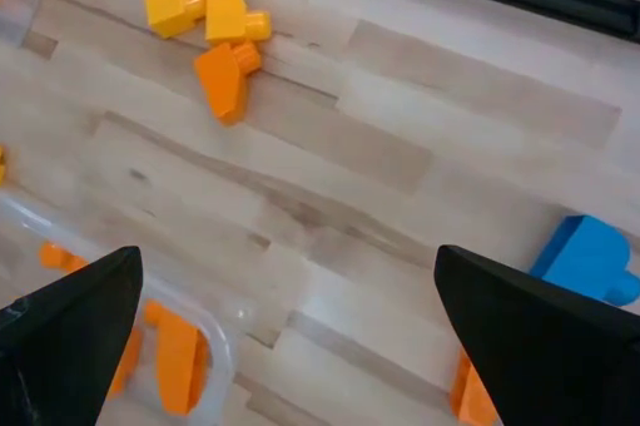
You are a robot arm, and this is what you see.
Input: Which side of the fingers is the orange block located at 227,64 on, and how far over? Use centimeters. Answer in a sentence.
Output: Lining my fingers up with the orange block located at 227,64 takes a sideways move of 4.1 centimeters left.
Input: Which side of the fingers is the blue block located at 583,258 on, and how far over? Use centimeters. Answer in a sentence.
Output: Lining my fingers up with the blue block located at 583,258 takes a sideways move of 21.9 centimeters right.
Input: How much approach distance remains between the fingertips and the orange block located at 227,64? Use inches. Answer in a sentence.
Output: In the pointing direction, the distance still to close between the jaws and the orange block located at 227,64 is 11.5 inches.
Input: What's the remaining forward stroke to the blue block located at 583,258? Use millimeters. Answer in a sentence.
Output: To be level with the blue block located at 583,258, the gripper must still advance 159 millimeters.
